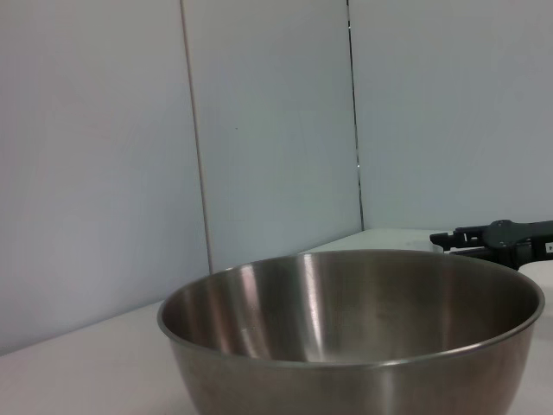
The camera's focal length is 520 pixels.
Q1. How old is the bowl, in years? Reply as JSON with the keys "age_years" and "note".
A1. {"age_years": null, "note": "The bowl's age can't be told from the photo."}

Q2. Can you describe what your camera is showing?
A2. A shiny metal bowl sits on a white surface in front of pale wall panels, with a black mechanical device partly visible at the right.

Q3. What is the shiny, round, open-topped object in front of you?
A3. A metal bowl

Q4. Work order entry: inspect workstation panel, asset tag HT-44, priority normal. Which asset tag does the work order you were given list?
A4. HT-44

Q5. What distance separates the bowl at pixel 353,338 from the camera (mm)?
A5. 410 millimeters.

